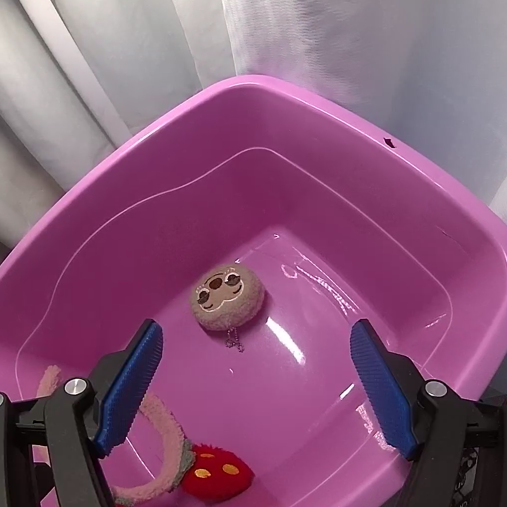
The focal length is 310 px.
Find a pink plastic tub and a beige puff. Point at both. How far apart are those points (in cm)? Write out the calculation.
Pink plastic tub: pixel (256, 172), depth ≈ 27.3 cm
Beige puff: pixel (228, 296), depth ≈ 28.6 cm
Gap across the image ≈ 11.6 cm
Depth gap = 28.6 - 27.3 = 1.3 cm
Distance = √(gap across the image² + depth gap²) = √(11.6² + 1.3²) = 11.7 cm
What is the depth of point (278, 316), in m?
0.309
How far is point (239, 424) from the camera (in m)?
0.269
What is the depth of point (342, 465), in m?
0.127
